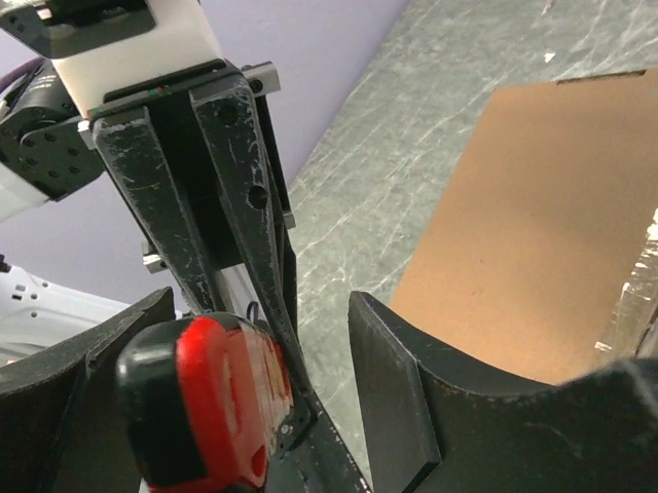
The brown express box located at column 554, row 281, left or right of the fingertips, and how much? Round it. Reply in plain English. 0.18 meters right.
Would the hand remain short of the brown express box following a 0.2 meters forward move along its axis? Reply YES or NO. NO.
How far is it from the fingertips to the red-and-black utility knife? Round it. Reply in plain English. Around 0.08 meters to the red-and-black utility knife.
